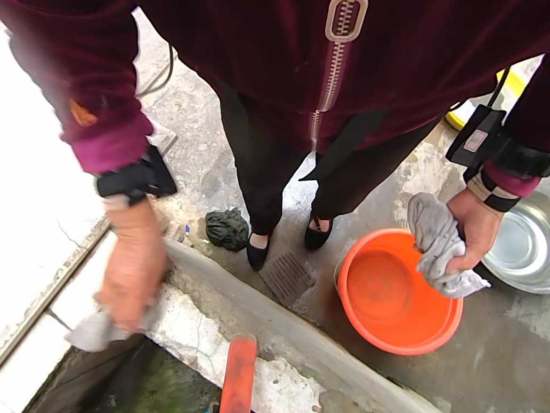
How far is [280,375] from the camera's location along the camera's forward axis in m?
0.352

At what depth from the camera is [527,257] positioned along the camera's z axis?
1043mm

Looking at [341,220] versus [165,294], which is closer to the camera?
[165,294]

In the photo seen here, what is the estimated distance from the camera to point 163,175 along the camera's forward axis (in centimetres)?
36.2

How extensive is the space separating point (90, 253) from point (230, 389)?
27.0 centimetres

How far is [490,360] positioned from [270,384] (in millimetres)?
1061

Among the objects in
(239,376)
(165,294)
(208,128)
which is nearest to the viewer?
(239,376)

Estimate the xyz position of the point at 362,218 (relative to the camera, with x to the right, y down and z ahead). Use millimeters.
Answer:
(357, 49, 1117)

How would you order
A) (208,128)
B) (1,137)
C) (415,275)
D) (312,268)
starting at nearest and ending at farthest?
(1,137)
(415,275)
(312,268)
(208,128)

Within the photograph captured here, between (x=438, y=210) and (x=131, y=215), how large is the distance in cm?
40.6

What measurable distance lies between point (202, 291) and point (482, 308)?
1.132 m

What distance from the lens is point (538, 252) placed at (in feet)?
3.369

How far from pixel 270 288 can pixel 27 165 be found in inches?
32.84

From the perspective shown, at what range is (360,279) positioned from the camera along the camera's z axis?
998mm

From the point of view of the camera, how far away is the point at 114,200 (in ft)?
1.006

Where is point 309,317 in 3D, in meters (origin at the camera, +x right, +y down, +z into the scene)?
(0.129, 0.413, 1.022)

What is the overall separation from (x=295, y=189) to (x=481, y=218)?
0.820 meters

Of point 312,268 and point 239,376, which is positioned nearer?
point 239,376

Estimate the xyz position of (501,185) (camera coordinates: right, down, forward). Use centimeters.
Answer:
(26.8, -2.5, 32.3)

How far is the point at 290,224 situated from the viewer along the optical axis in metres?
1.125

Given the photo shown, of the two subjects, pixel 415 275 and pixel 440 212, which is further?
pixel 415 275

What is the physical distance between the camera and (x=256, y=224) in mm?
1017

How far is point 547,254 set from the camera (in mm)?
1006
